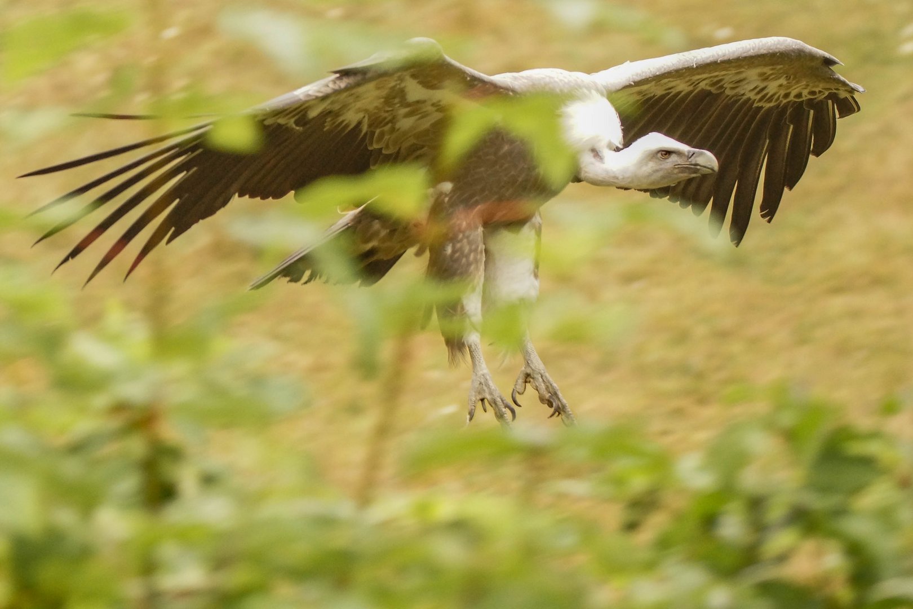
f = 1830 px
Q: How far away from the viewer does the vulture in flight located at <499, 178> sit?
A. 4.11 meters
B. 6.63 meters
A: A
